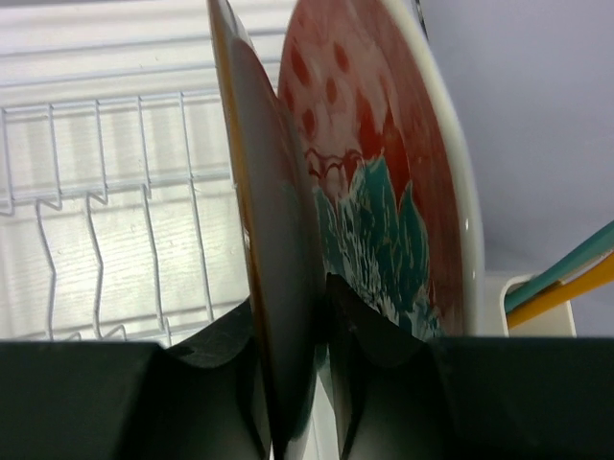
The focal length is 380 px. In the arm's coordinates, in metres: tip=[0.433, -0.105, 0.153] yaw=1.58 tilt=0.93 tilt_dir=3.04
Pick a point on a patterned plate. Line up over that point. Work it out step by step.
Patterned plate: pixel (376, 196)
Spot straight below the gripper: (303, 281)
Gap right in the picture ≈ 0.029 m
Gap up in the picture ≈ 0.034 m
Picture right, in the arm's axes = (cos(yaw), sin(yaw)) = (cos(1.58), sin(1.58)) = (-0.009, 1.000)
Picture up, in the arm's axes = (-sin(yaw), cos(yaw)) = (-1.000, -0.009)
Move = gap right × picture right + gap up × picture up = 0.029 × (-0.009, 1.000) + 0.034 × (-1.000, -0.009) = (-0.034, 0.029) m
Target = tip + move = (0.433, -0.105) + (-0.034, 0.029) = (0.399, -0.076) m
Length of the move = √((-0.034)² + 0.029²) = 0.045 m
Lined up before moving (within 0.02 m)? 0.045 ≥ 0.02, so no
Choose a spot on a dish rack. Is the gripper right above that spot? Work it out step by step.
Dish rack: pixel (122, 237)
Spot straight below the gripper: (303, 281)
Gap right in the picture ≈ -0.119 m
Gap up in the picture ≈ 0.024 m
Picture right, in the arm's axes = (cos(yaw), sin(yaw)) = (cos(1.58), sin(1.58)) = (-0.009, 1.000)
Picture up, in the arm's axes = (-sin(yaw), cos(yaw)) = (-1.000, -0.009)
Move = gap right × picture right + gap up × picture up = -0.119 × (-0.009, 1.000) + 0.024 × (-1.000, -0.009) = (-0.023, -0.119) m
Target = tip + move = (0.433, -0.105) + (-0.023, -0.119) = (0.410, -0.224) m
Length of the move = √((-0.023)² + (-0.119)²) = 0.121 m
Lined up (within 0.02 m)? 0.121 ≥ 0.02, so no
